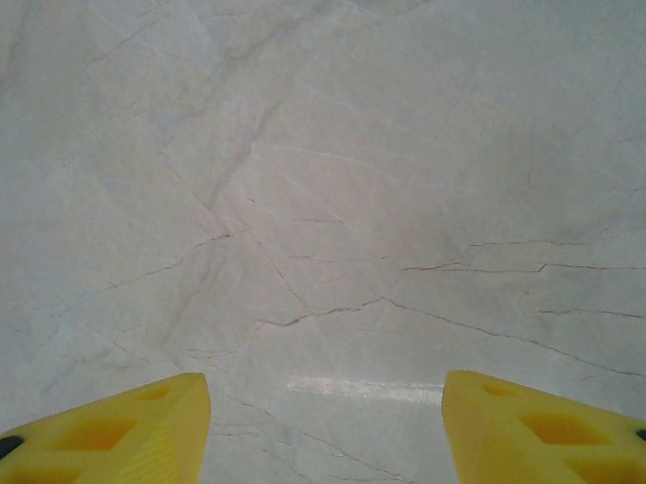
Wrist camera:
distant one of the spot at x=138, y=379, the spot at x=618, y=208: The spot at x=138, y=379
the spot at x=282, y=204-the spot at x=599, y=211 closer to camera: The spot at x=599, y=211
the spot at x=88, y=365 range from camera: 266 mm
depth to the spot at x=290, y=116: 170 mm
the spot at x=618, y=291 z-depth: 131 mm
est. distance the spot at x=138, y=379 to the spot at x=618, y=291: 250 mm
